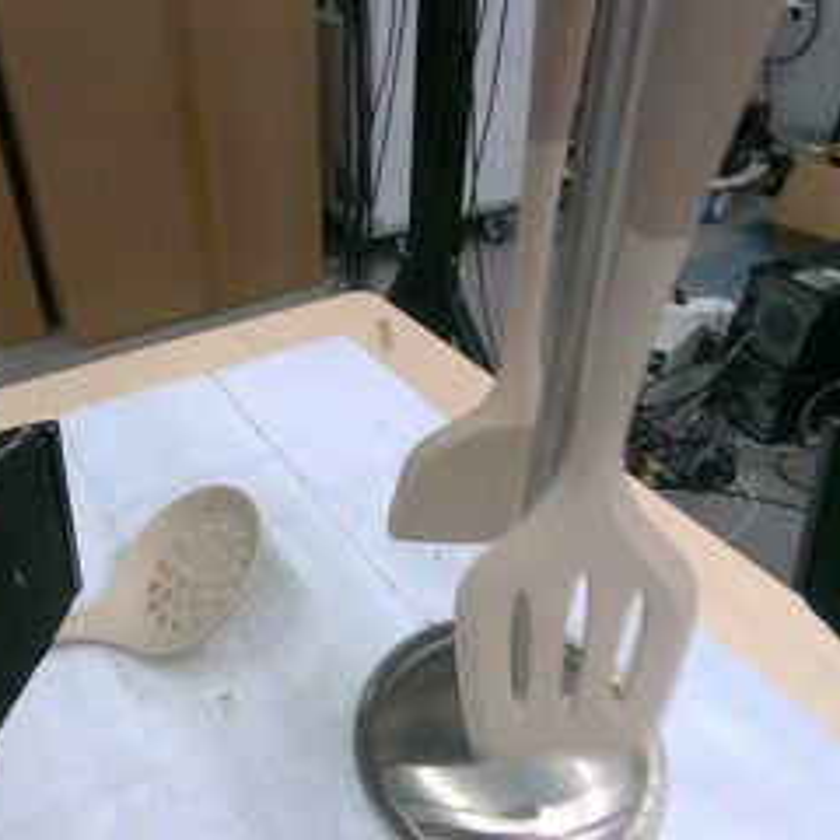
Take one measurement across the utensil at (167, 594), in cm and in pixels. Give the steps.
Physical span ≈ 10.3 cm
Endpoints: (124, 647), (247, 499)
Span in pixels = sqrt((247 - 124)^2 + (647 - 499)^2) = 192 px
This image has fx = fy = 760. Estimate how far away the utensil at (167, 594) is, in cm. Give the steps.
Depth = focal length * physical span / span in pixels = 760 * 10.3 / 192 = 40.8 cm
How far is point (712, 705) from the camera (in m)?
0.386
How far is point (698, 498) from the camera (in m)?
1.493
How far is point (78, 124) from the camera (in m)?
1.690
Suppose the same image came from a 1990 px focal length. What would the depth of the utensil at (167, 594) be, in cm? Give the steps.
Depth = focal length * physical span / span in pixels = 1990 * 10.3 / 192 = 106.8 cm
